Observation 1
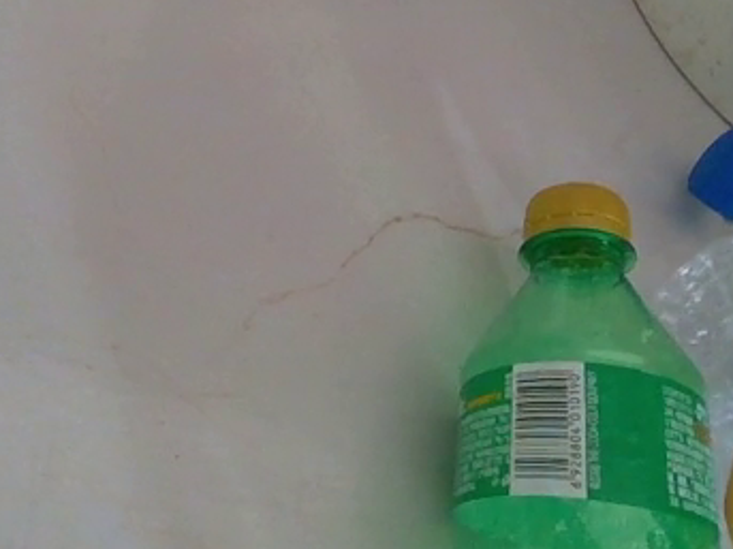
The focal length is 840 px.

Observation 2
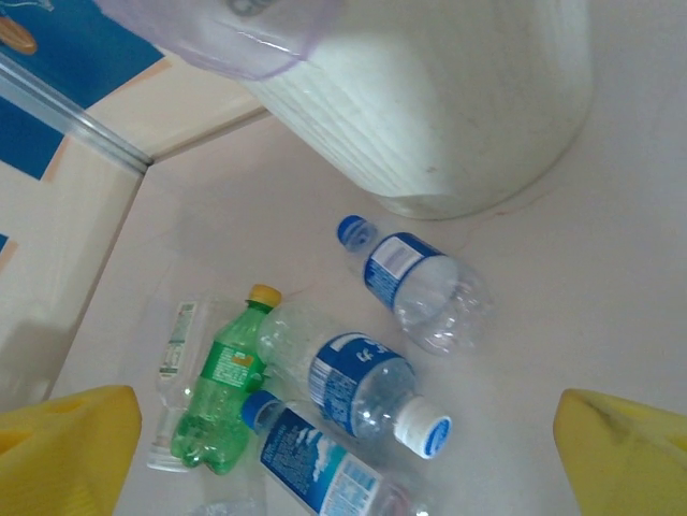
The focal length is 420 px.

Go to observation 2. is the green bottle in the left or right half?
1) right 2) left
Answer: 2
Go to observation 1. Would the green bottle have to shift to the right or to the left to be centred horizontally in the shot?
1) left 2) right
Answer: 1
